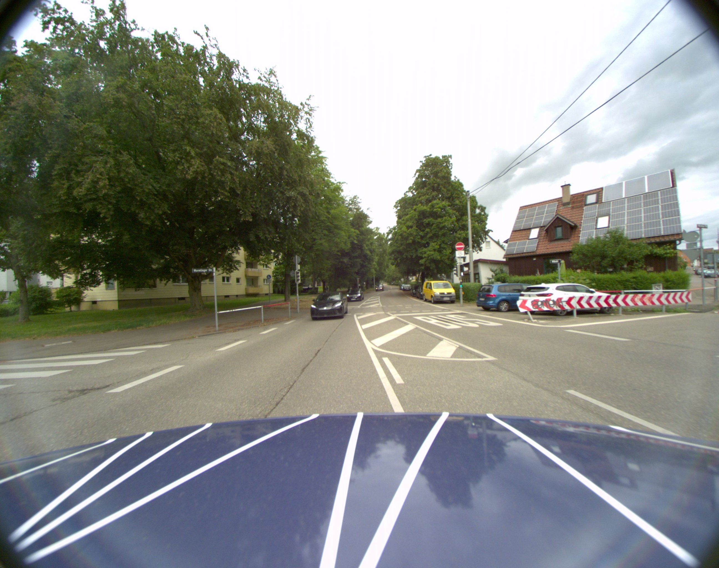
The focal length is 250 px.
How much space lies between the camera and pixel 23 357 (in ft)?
28.8

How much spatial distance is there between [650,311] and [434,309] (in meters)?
10.7

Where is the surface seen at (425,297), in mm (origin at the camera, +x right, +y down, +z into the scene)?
(6156, 986, 24108)

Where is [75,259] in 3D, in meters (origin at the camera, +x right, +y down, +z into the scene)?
(-15.88, -1.50, 14.02)

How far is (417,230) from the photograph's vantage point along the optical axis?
31976 millimetres

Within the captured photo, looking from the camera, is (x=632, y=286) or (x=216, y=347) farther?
(x=632, y=286)

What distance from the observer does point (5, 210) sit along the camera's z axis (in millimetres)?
9840

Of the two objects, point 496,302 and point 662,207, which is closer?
point 496,302

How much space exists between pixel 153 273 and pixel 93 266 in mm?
2997

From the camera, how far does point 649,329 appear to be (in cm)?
825

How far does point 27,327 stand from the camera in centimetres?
1512

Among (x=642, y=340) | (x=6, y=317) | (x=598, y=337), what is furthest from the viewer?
(x=6, y=317)

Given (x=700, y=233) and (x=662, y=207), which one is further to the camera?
(x=662, y=207)

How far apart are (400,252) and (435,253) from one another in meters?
5.55

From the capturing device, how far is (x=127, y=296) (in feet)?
76.4

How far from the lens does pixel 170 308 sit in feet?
78.1

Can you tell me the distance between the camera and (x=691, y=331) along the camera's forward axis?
7.61 m

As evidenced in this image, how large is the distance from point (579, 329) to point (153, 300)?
3280cm

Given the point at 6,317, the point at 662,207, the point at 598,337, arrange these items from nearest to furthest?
1. the point at 598,337
2. the point at 662,207
3. the point at 6,317

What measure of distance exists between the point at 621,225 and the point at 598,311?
38.6 ft

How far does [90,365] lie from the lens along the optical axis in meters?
7.08

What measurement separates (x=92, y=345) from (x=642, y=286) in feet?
93.8

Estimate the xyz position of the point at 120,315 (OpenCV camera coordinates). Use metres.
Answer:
(-18.97, 2.23, 19.95)
